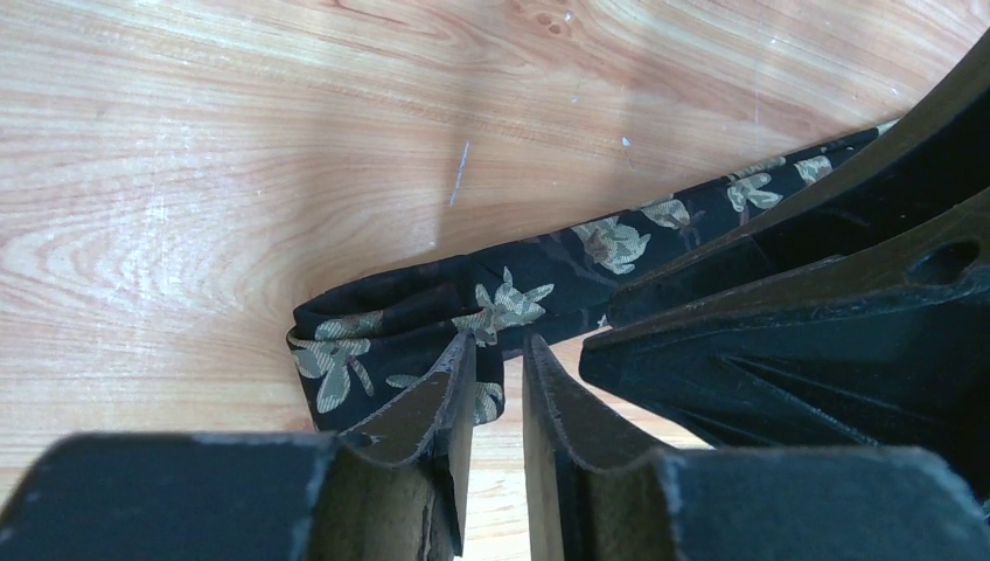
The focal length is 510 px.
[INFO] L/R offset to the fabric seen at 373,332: left 4.0 centimetres
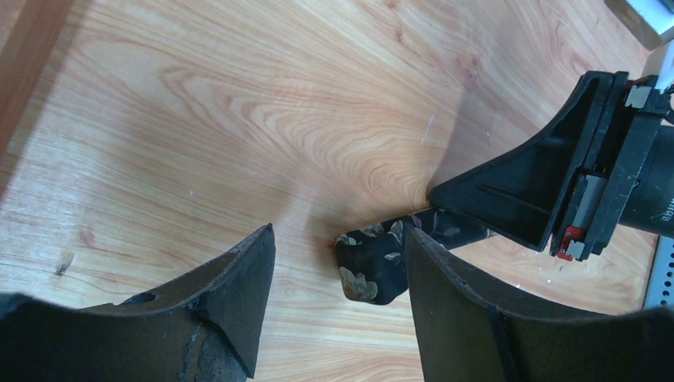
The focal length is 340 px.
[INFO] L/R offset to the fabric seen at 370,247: right 1.6 centimetres
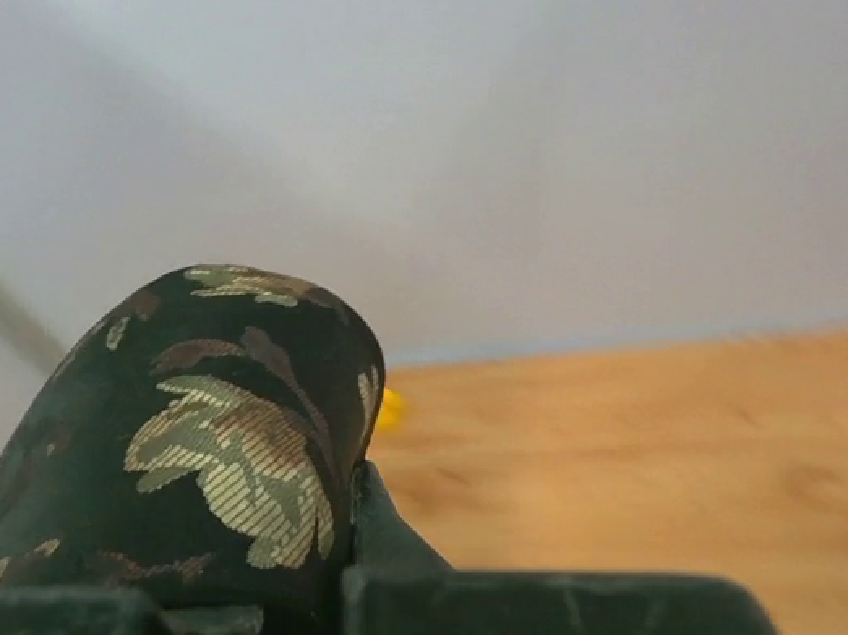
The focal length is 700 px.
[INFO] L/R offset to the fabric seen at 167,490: left 1.6 centimetres
